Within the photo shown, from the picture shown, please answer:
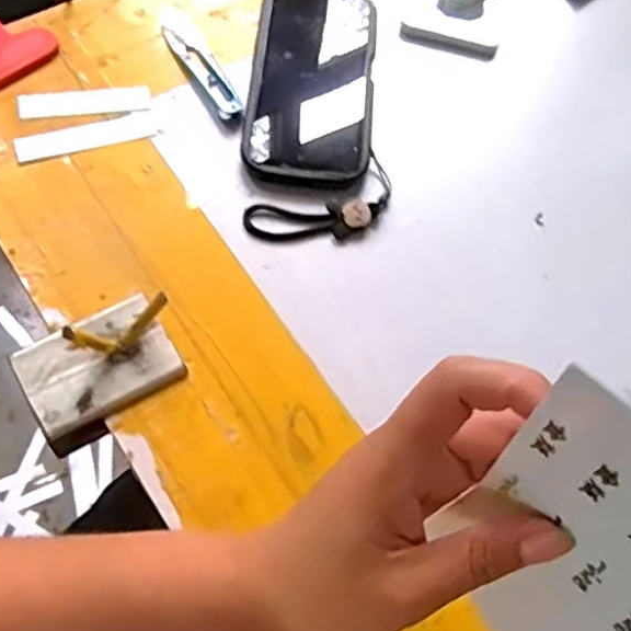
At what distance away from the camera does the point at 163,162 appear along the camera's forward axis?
461 mm

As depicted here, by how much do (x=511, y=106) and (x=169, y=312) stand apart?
0.921 ft

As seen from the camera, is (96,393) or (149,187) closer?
(96,393)

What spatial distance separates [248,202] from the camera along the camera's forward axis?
45.1cm

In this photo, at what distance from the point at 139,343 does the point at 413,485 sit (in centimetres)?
20.2

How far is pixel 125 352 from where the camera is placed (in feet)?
1.285

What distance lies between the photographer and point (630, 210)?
0.495m

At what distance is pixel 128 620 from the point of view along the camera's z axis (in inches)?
10.27

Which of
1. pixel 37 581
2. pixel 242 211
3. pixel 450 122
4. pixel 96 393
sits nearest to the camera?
pixel 37 581

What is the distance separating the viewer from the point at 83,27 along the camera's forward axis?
1.660ft

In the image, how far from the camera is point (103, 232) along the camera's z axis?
1.429 ft

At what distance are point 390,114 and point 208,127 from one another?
0.396 ft

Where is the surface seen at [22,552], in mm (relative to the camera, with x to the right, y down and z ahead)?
(-116, 94, 281)

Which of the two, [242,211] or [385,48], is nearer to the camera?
[242,211]

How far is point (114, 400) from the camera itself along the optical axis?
384mm

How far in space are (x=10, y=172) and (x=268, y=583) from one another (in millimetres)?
320

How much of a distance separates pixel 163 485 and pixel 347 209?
198mm

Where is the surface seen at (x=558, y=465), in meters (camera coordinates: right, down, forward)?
(0.077, 0.048, 0.232)

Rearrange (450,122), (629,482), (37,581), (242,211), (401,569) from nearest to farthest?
(629,482) → (401,569) → (37,581) → (242,211) → (450,122)

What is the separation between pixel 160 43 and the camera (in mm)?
504

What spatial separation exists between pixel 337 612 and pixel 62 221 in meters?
0.296

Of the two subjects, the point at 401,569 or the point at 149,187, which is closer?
the point at 401,569

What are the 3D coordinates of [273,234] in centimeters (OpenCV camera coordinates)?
(-2.6, -4.9, 44.3)
